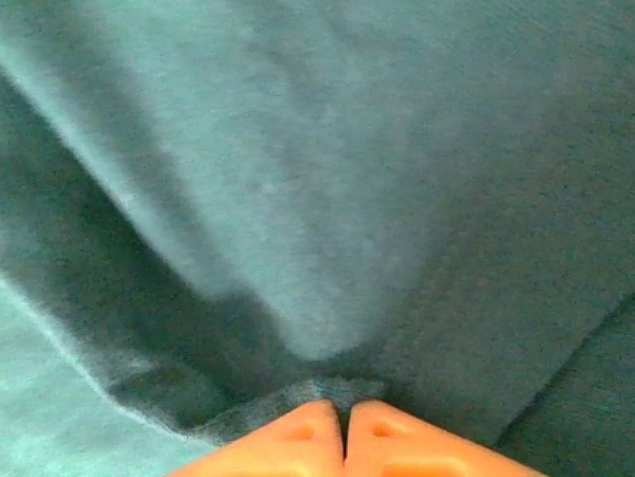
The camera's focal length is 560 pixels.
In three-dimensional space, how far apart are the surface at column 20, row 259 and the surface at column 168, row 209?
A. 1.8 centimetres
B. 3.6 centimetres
B.
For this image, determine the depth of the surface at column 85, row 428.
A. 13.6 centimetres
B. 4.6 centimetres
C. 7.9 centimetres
A.
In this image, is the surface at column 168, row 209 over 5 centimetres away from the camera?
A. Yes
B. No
A.
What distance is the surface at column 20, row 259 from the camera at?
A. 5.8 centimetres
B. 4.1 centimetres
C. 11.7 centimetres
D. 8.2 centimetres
C.
